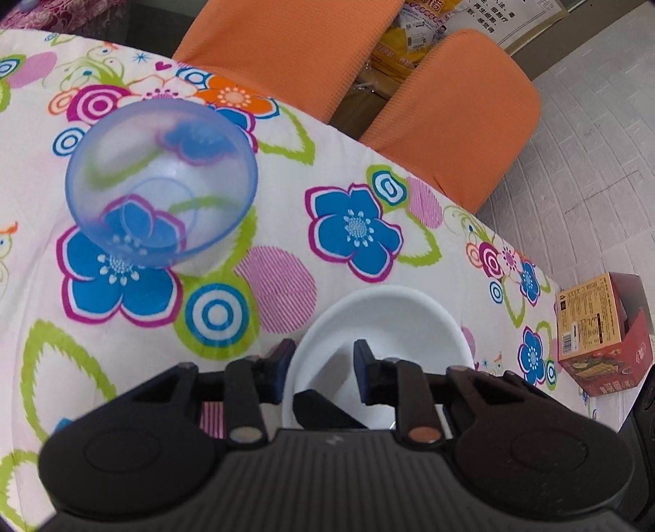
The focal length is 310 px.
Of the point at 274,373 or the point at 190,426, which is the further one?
the point at 274,373

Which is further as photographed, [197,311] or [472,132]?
[472,132]

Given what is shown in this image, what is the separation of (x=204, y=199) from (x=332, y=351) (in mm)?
120

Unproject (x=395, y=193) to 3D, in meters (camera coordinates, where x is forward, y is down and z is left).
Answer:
(0.271, -0.072, -0.052)

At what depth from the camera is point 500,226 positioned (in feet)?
2.759

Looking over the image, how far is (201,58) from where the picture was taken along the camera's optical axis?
488mm

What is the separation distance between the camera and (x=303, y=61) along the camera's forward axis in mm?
507

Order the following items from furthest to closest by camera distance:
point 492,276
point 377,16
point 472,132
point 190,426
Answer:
point 472,132 → point 377,16 → point 492,276 → point 190,426

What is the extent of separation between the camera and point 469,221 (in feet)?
1.083

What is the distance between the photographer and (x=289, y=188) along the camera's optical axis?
211 millimetres

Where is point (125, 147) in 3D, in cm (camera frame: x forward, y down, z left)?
(14.1, -7.6, 13.0)

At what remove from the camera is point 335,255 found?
0.211 metres

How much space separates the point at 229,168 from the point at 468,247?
254 mm

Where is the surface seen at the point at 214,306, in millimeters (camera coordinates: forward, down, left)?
(156, 19, 67)

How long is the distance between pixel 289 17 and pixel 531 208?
79.2cm

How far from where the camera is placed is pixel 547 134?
29.08 inches

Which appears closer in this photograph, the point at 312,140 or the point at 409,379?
the point at 409,379

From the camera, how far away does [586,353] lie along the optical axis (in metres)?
0.314

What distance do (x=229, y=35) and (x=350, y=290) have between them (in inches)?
24.06

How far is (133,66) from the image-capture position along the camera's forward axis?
0.171m

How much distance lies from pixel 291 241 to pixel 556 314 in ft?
1.442

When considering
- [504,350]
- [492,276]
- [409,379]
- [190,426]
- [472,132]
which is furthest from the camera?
[472,132]
